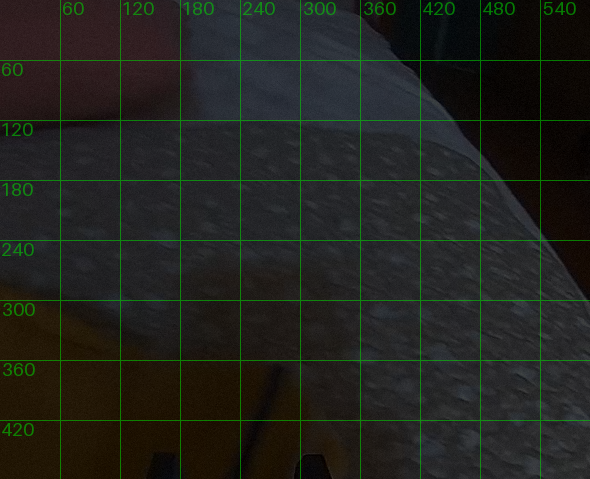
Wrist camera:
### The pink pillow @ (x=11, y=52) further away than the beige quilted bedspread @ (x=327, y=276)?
yes

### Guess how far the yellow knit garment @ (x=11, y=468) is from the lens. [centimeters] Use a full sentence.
From the viewpoint of this photo, the yellow knit garment @ (x=11, y=468) is 15.6 centimetres away.

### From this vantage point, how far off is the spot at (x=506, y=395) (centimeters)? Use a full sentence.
Looking through the camera, the spot at (x=506, y=395) is about 28.4 centimetres away.

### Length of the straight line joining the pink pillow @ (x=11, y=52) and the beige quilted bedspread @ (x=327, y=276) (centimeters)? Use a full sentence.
The distance of the pink pillow @ (x=11, y=52) from the beige quilted bedspread @ (x=327, y=276) is about 34.7 centimetres.

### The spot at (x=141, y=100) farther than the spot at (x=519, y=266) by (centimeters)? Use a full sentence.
The additional distance from the camera to the spot at (x=141, y=100), beyond the spot at (x=519, y=266), is 6.8 centimetres.

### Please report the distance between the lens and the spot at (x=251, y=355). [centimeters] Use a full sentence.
The distance between the lens and the spot at (x=251, y=355) is 28.0 centimetres.

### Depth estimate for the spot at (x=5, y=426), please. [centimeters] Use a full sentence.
In camera coordinates, the spot at (x=5, y=426) has a depth of 16.9 centimetres.

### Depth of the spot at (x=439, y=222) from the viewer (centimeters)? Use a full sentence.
Along the camera's viewing axis, the spot at (x=439, y=222) is 42.4 centimetres out.

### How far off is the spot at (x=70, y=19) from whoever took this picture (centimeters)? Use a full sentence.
Measured from the camera, the spot at (x=70, y=19) is 41.3 centimetres away.

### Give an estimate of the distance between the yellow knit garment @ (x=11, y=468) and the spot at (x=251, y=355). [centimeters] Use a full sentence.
The 3D distance between the yellow knit garment @ (x=11, y=468) and the spot at (x=251, y=355) comes to 15.0 centimetres.

